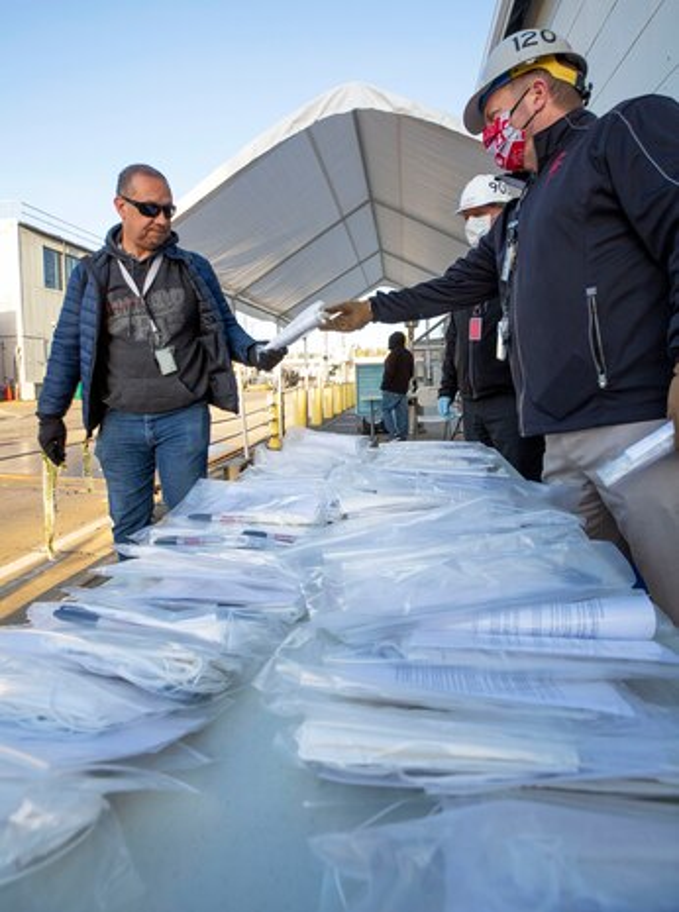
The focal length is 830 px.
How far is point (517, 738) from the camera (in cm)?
102.9
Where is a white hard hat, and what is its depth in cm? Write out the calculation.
Position in the image: (524, 61)
Endpoints: (468, 102), (572, 48)
Span in the image = sqrt((572 - 468)^2 + (102 - 48)^2) = 117 px
Actual span ≈ 25.7 cm
Depth = focal length * actual span / span in the image = 830 * 25.7 / 117 = 182.3 cm
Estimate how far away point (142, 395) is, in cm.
240.2
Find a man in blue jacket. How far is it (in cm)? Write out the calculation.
Position in the image: (144, 354)
Endpoints: (124, 542), (148, 165)
Span in the image = sqrt((148 - 124)^2 + (542 - 165)^2) = 378 px
Actual span ≈ 110.7 cm
Depth = focal length * actual span / span in the image = 830 * 110.7 / 378 = 243.1 cm
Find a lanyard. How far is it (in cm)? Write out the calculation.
Position in the image: (509, 277)
Endpoints: (499, 359), (526, 183)
Span in the image = sqrt((526 - 499)^2 + (359 - 183)^2) = 178 px
Actual span ≈ 40.9 cm
Depth = focal length * actual span / span in the image = 830 * 40.9 / 178 = 190.7 cm
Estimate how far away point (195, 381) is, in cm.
246.5
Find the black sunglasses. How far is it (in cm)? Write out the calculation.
Position in the image: (152, 208)
Endpoints: (120, 197), (173, 214)
Span in the image = sqrt((173 - 120)^2 + (214 - 197)^2) = 56 px
Actual span ≈ 15.6 cm
Depth = focal length * actual span / span in the image = 830 * 15.6 / 56 = 231.2 cm
